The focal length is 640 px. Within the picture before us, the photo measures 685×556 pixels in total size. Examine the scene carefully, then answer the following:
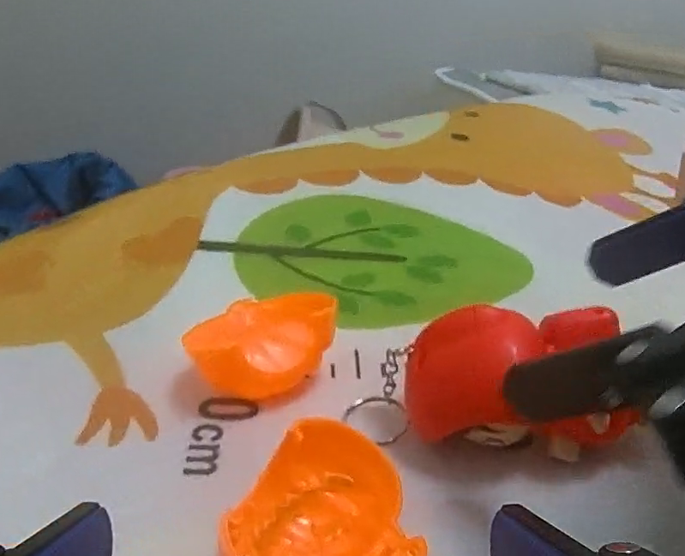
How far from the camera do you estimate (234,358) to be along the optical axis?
0.218 m

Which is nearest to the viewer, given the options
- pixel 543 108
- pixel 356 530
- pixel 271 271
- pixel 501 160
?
pixel 356 530

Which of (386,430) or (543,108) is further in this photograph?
(543,108)

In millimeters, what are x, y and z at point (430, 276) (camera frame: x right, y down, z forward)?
(45, -1, 328)

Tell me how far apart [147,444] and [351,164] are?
10.60 inches

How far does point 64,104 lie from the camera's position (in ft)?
3.808

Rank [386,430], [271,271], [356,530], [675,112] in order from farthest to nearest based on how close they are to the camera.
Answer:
[675,112]
[271,271]
[386,430]
[356,530]

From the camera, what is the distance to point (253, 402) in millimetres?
234

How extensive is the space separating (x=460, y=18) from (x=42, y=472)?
1.254m

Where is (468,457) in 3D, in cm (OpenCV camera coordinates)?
(4.3, 5.9, 20.8)

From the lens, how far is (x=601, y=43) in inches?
46.83

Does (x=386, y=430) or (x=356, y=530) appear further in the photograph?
(x=386, y=430)

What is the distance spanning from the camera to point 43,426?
0.212 metres

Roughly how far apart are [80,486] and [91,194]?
987 mm

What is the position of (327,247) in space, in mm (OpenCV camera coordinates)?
(-8, -17, 348)

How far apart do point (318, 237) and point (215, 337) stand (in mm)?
141

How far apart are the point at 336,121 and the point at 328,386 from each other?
2.981 ft

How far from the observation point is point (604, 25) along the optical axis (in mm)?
1276

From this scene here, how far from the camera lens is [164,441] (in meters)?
0.212

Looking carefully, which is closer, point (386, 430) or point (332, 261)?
point (386, 430)

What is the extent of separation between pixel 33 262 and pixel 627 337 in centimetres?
28.9

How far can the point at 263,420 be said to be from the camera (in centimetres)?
22.5

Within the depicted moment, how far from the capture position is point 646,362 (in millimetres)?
129
